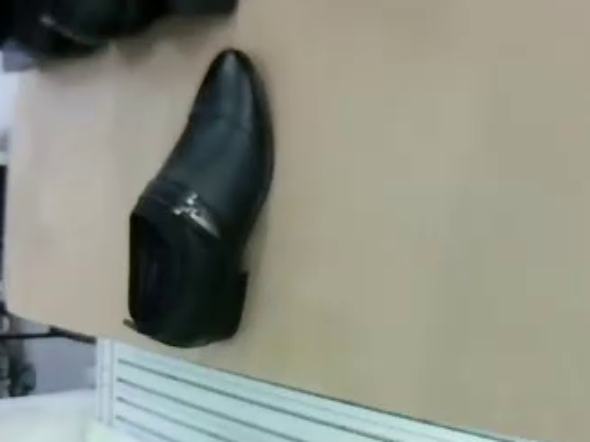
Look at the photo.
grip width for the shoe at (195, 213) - 9.9 cm
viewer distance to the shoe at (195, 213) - 52.5 cm
